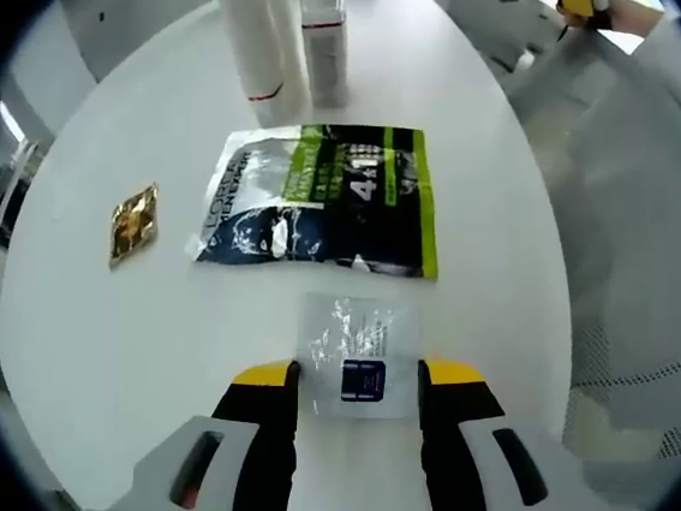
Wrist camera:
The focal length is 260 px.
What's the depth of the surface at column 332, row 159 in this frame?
Around 16.4 centimetres.
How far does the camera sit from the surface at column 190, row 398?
Around 11.6 centimetres.
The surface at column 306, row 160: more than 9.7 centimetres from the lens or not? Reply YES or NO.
YES.
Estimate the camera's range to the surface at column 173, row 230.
Around 15.7 centimetres.
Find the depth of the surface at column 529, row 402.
Around 10.6 centimetres.
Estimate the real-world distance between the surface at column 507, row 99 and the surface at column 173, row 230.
Around 35.7 centimetres.
